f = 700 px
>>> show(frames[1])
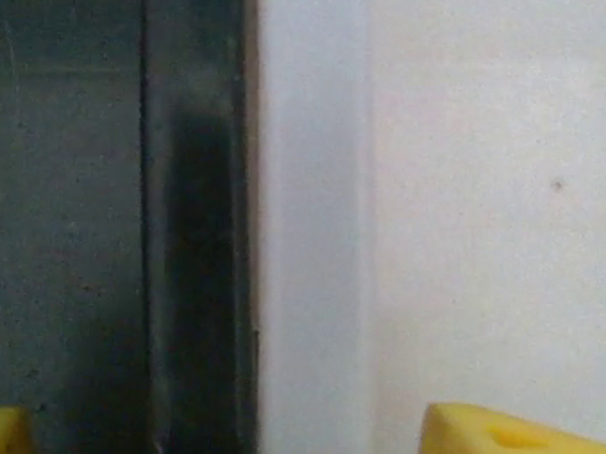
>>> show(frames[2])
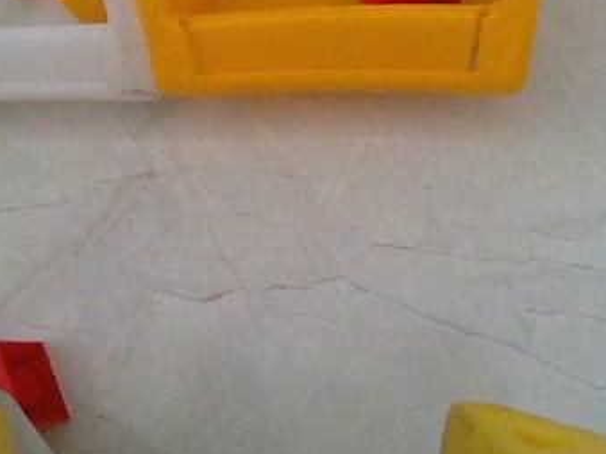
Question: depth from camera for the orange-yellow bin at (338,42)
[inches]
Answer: ~8.6 inches.

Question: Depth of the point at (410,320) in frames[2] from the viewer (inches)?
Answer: ~9.6 inches.

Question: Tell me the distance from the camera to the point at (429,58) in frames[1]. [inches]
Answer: ~5.6 inches.

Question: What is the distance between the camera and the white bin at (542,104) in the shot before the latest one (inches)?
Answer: ~5.6 inches.

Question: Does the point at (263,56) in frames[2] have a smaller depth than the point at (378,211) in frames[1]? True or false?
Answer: False.

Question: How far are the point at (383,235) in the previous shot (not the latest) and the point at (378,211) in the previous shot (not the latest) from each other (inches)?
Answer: ~0.2 inches.

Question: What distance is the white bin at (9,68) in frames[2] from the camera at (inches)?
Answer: ~9.5 inches.

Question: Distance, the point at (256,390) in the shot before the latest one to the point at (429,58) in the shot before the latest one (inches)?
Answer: ~3.8 inches.

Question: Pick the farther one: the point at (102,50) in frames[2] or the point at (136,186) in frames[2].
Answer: The point at (136,186) in frames[2].

